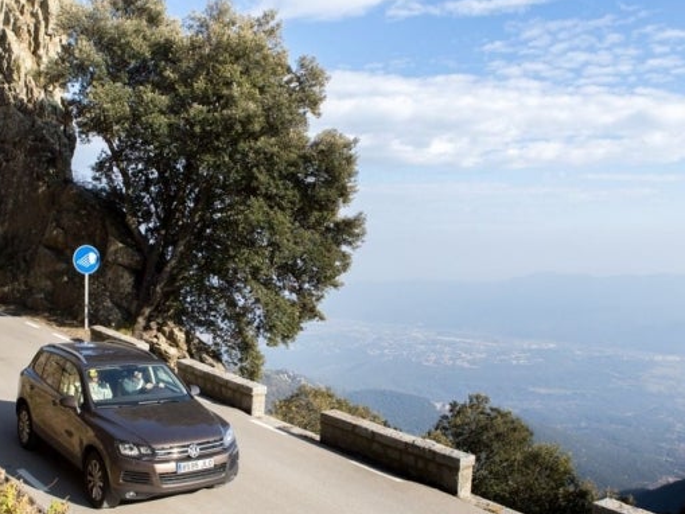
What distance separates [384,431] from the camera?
1158 centimetres

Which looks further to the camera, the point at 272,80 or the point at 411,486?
the point at 272,80

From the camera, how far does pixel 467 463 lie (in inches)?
412

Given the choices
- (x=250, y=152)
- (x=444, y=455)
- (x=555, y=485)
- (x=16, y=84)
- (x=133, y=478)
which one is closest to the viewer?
(x=133, y=478)

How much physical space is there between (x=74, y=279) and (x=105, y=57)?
832 cm

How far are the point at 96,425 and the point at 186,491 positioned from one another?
1.42m

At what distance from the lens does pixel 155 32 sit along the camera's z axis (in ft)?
79.8

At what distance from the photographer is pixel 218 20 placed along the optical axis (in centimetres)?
2461

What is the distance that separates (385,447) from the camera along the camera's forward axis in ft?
37.7

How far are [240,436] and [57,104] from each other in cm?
2324

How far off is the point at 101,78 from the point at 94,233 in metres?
6.22

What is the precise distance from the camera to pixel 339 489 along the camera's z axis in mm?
10004

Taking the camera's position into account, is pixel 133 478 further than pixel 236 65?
No

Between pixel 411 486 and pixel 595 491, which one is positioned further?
pixel 595 491

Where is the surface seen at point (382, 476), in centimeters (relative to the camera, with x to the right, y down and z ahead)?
(62, 348, 1088)

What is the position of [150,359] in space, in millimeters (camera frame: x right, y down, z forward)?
(-2948, 1575, 10138)

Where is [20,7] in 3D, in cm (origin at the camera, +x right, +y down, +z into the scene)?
(-1543, -1199, 3077)

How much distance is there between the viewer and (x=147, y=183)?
85.2 feet

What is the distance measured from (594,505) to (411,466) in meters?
2.76

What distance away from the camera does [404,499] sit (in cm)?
988

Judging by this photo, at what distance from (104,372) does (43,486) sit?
1.66 meters

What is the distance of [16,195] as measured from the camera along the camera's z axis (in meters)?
28.1

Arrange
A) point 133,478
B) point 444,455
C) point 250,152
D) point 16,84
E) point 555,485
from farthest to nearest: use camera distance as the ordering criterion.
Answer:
point 555,485 → point 16,84 → point 250,152 → point 444,455 → point 133,478
